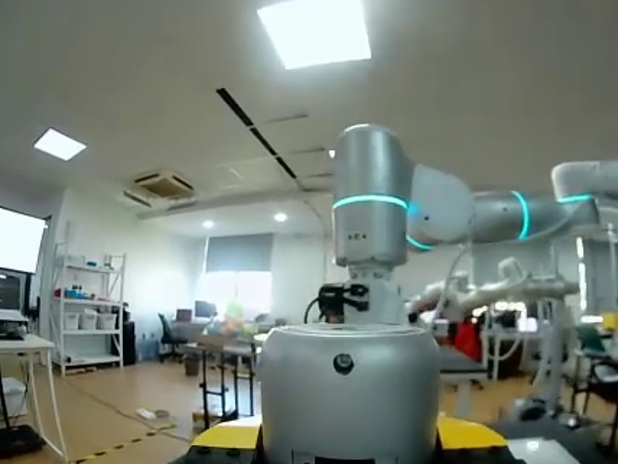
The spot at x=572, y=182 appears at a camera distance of forty-five centimetres.
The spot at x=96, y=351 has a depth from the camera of three hundred sixty centimetres.
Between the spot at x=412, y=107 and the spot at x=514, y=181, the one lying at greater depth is the spot at x=514, y=181.
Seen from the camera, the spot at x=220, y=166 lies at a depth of three hundred fifty-one centimetres.
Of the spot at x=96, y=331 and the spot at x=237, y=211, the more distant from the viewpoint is the spot at x=237, y=211.
